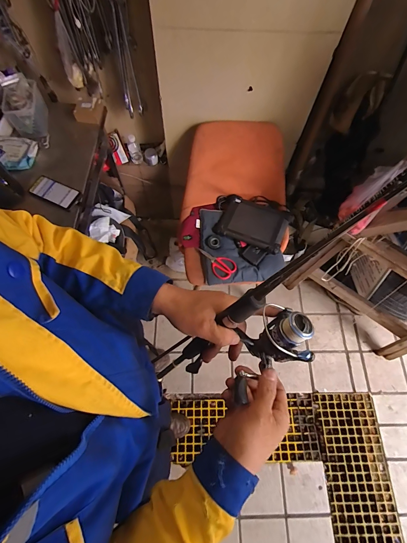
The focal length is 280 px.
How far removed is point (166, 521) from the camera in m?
0.310

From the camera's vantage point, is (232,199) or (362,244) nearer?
(362,244)

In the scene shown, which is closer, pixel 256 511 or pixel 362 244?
pixel 362 244

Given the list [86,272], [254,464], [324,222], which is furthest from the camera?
[324,222]

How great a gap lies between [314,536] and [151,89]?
204.6 centimetres

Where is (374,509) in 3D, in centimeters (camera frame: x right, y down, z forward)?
(77.1, 107.3, 126.1)

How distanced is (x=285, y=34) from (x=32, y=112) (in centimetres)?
88.3

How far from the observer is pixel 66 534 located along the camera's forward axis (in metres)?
0.213

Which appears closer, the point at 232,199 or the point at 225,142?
the point at 225,142

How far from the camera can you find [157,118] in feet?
4.219

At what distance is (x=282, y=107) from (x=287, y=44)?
0.203m

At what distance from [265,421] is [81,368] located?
0.723 ft

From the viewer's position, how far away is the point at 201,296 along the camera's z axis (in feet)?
1.315

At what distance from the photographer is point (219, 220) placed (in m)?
1.322

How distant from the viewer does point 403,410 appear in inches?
56.27

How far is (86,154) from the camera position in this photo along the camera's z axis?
1.034 m

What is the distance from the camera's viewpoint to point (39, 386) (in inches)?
9.01

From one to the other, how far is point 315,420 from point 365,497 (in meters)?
0.350

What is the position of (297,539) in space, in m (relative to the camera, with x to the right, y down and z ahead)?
(0.408, 1.161, 1.214)

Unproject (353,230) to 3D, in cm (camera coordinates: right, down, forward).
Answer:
(55.7, -15.2, 103.9)

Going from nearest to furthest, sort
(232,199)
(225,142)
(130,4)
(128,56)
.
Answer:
(130,4), (128,56), (225,142), (232,199)

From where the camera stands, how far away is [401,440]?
1374 mm

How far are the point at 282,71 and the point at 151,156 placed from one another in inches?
27.18
